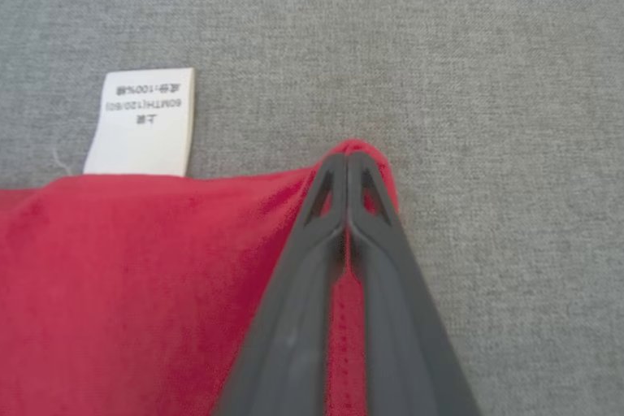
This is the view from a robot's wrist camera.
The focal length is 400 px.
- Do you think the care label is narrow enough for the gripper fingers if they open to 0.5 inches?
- nope
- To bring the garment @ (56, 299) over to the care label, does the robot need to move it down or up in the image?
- up
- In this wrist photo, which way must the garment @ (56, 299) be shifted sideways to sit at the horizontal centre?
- right
